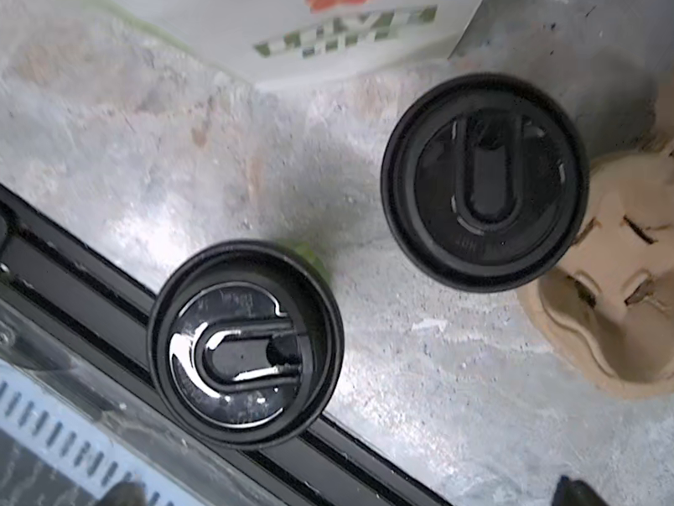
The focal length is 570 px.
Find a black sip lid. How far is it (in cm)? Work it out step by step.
Pixel: (482, 175)
Opposite edges: (381, 182), (587, 182)
Size in the image = 587 − 381 = 206 px
Physical size ≈ 8.4 cm
Depth = focal length × physical size ÷ size in the image = 570 × 8.4 ÷ 206 = 23.2 cm
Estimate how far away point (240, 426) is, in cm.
24.5
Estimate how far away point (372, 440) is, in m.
0.364
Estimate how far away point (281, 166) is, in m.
0.359
